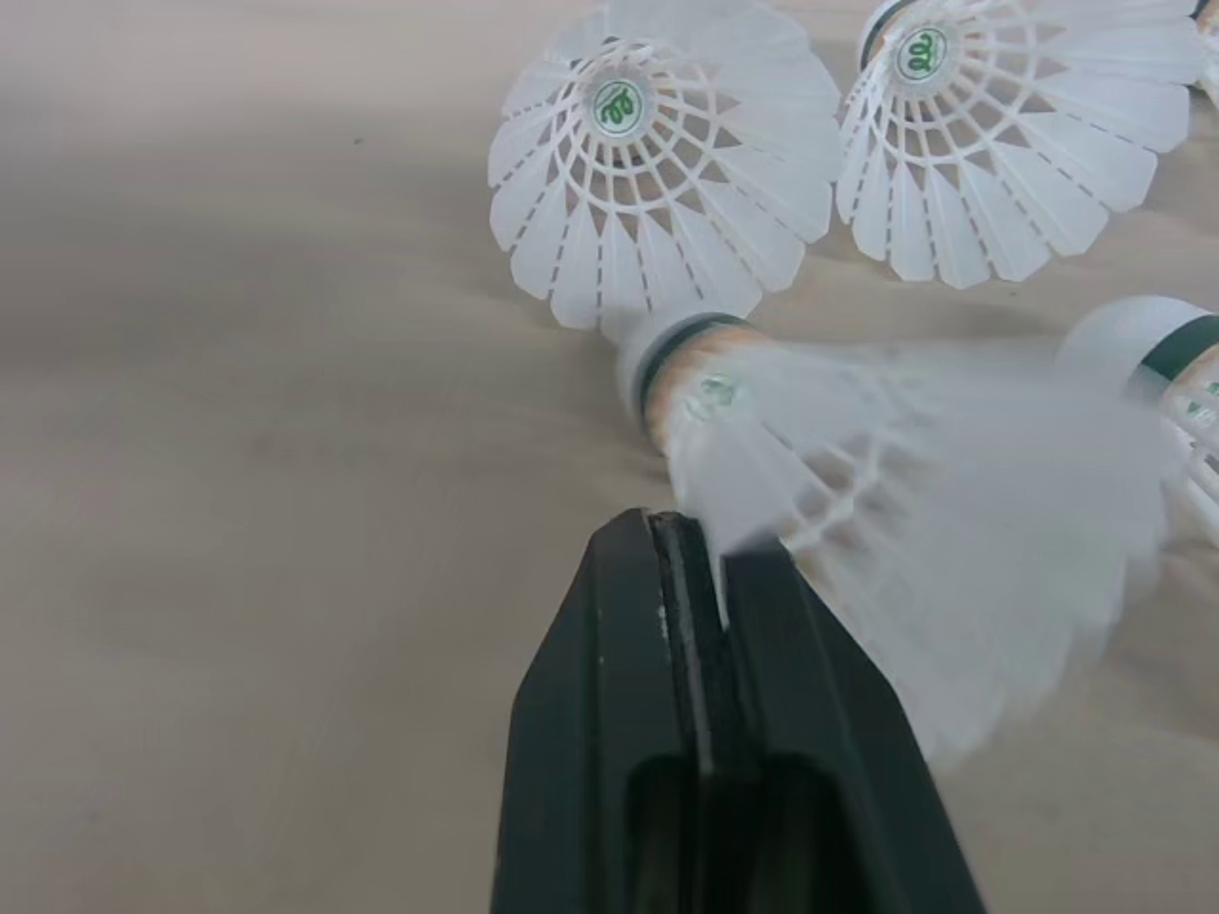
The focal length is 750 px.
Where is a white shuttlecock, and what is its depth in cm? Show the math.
Location: (667, 160)
Opposite edges: (490, 169), (839, 169)
Size in the image = 839 - 490 = 349 px
Actual size ≈ 7.1 cm
Distance = focal length · actual size / size in the image = 750 · 7.1 / 349 = 15.3 cm
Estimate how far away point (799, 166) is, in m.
0.152
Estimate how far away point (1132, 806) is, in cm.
9.3
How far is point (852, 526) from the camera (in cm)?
11.3
